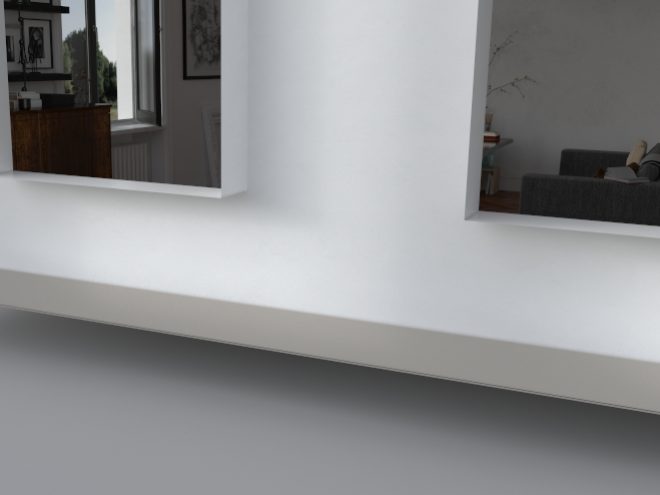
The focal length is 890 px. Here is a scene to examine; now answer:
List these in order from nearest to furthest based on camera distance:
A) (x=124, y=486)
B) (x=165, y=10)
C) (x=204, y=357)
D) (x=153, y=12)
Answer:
1. (x=124, y=486)
2. (x=204, y=357)
3. (x=153, y=12)
4. (x=165, y=10)

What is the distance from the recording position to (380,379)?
5.69 metres

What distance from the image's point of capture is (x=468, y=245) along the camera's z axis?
447cm

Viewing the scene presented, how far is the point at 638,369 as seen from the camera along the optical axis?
4.28 m

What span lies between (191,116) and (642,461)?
243 inches

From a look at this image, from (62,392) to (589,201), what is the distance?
178 inches

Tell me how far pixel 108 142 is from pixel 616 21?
6.37 m

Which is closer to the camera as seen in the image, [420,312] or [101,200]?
[420,312]

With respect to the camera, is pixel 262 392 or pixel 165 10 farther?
pixel 165 10

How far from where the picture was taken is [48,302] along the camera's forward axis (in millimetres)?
5550

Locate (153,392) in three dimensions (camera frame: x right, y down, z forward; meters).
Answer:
(-1.07, 0.88, 5.35)

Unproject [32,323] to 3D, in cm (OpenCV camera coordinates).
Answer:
(-225, 57, 662)

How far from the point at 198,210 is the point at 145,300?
0.68 metres

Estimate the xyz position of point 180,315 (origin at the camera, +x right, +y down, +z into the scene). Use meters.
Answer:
(-0.88, 0.40, 5.20)

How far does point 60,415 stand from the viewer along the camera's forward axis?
16.3 feet

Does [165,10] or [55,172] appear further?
[165,10]

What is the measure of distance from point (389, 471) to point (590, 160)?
6255 mm

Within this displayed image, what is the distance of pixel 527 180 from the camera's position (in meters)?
7.64

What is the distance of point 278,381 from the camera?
5599mm

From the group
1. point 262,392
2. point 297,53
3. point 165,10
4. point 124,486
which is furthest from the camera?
point 165,10

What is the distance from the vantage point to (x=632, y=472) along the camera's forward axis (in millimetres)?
4516

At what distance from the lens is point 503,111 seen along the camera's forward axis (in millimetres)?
11105

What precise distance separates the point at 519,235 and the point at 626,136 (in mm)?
6879
